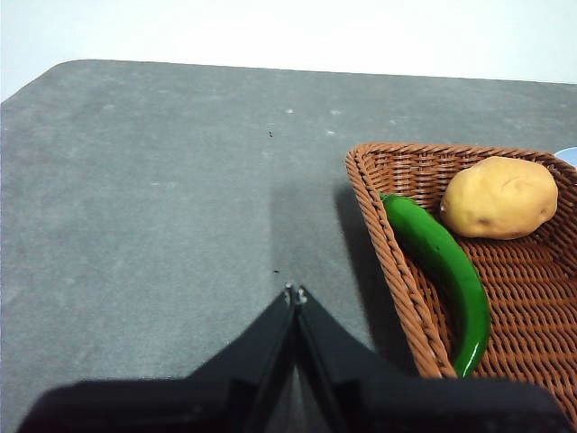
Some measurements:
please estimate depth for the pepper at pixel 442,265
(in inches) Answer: Roughly 10.8 inches.
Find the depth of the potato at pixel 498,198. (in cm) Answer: Roughly 29.8 centimetres.
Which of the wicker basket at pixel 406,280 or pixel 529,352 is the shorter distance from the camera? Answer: The wicker basket at pixel 406,280.
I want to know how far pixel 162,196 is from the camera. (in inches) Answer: Roughly 14.7 inches.
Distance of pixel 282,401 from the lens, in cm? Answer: Roughly 10.3 centimetres.
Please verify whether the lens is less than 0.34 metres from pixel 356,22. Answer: No.
